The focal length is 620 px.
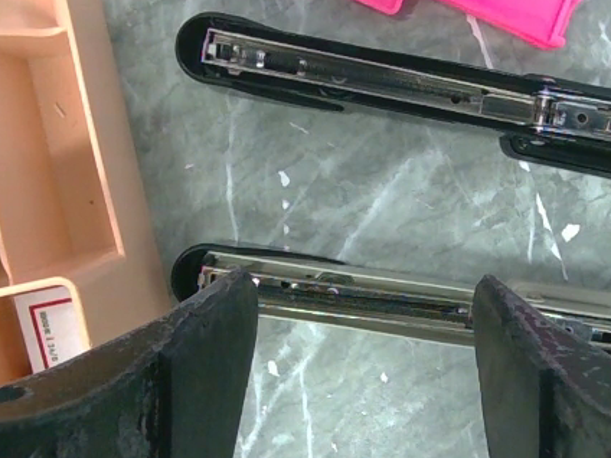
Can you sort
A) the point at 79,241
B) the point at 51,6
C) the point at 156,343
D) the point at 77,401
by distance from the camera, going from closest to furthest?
the point at 77,401, the point at 156,343, the point at 51,6, the point at 79,241

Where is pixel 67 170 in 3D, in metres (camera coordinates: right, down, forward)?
(-0.092, -0.023, 0.256)

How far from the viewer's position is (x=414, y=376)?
0.28 meters

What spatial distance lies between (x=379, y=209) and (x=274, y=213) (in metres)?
0.04

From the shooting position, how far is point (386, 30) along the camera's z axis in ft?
0.85

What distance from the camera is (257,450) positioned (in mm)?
281

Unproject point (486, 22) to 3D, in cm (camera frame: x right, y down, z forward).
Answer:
(7.8, -8.9, 25.8)

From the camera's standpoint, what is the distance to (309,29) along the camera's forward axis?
261mm

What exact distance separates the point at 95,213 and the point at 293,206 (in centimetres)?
7.8

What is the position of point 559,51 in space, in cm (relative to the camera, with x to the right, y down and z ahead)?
(11.1, -7.8, 25.8)

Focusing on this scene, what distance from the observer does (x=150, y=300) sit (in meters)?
0.25

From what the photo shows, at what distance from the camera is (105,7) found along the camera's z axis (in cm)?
26.3

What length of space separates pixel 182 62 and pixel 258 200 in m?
0.06

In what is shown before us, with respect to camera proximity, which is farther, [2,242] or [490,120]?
[490,120]

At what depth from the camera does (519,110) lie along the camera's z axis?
236 mm

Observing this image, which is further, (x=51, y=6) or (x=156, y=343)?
(x=51, y=6)

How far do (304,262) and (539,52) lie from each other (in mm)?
136

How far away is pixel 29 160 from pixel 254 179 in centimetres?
8.4

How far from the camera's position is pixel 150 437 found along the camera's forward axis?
0.284ft

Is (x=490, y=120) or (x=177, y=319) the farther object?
(x=490, y=120)

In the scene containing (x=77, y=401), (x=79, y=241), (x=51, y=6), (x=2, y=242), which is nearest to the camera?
(x=77, y=401)

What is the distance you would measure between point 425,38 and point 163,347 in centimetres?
20.3

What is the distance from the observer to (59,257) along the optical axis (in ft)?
0.81
